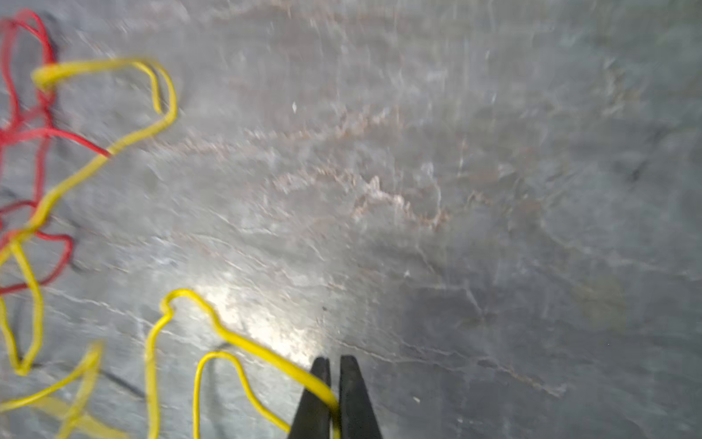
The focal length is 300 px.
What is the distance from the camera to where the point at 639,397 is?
0.421 feet

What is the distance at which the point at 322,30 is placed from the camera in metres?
0.149

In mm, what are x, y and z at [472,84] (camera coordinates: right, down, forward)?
(56, -59, 140)

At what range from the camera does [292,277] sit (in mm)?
144

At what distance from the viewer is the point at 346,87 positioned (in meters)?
0.146

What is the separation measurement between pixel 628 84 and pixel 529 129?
4.4 centimetres

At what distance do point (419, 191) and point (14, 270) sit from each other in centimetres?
22.9

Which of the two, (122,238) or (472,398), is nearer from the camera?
(472,398)

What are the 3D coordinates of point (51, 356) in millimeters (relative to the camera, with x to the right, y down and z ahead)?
(-163, 70, 155)

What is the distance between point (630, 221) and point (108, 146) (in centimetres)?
25.7

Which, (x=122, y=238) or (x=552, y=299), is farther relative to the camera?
(x=122, y=238)

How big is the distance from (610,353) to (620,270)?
31mm

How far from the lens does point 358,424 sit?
6.9 cm

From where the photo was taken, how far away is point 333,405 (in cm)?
7.8

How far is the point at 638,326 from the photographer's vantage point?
12.9 cm

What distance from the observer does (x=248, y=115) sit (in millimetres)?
150

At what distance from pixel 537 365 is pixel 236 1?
0.221 m

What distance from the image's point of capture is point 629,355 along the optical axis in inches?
5.08

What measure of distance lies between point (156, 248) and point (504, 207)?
172mm

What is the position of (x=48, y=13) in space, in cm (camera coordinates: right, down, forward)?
(-18.9, -12.0, 16.8)
